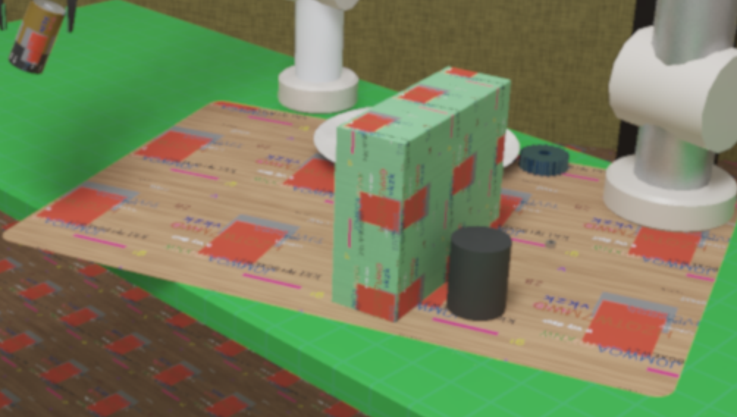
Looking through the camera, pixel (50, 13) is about 110.8 cm away.
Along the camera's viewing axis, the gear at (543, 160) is 139.1 cm out.
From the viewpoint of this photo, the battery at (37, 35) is 111.4 cm away.
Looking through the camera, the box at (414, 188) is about 105.6 cm away.
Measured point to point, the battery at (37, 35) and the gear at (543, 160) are 56.4 cm apart.
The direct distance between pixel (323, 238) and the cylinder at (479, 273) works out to 20.9 cm.
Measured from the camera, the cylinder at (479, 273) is 107.9 cm away.
